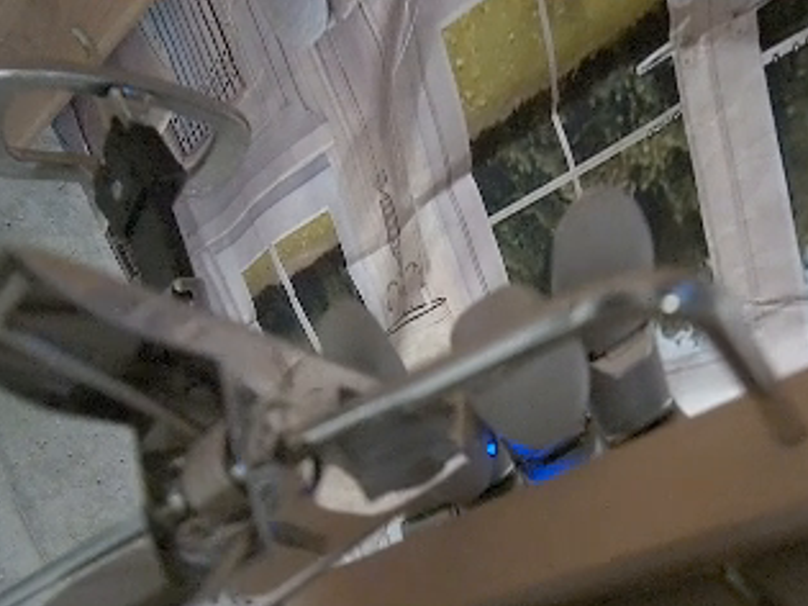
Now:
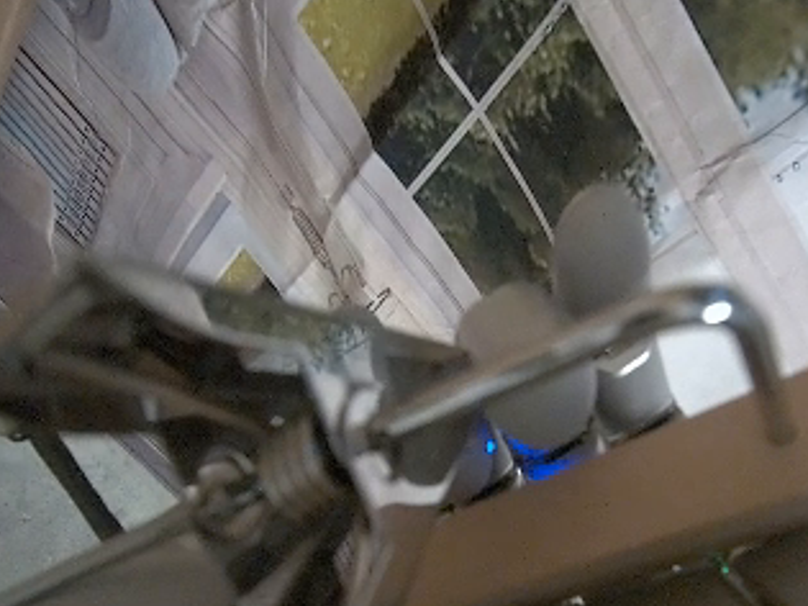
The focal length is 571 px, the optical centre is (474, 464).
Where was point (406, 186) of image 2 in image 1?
[489, 214]
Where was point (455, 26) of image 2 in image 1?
[576, 93]
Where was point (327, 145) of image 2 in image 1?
[431, 150]
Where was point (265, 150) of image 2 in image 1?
[376, 132]
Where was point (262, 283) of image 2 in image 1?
[330, 250]
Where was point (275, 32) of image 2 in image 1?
[419, 34]
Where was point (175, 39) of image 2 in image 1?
[329, 6]
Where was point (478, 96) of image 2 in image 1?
[577, 160]
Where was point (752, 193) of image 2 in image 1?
[791, 344]
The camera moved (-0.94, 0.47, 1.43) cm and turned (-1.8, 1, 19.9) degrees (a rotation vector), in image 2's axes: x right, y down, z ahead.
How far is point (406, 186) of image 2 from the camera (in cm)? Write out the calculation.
In image 1: (489, 214)
Lens distortion: small, but non-square pixels can throw off triangulation
Depth ~ 40.4 cm
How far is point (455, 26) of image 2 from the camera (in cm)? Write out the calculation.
In image 1: (576, 93)
Lens distortion: small, but non-square pixels can throw off triangulation
Depth ~ 33.8 cm
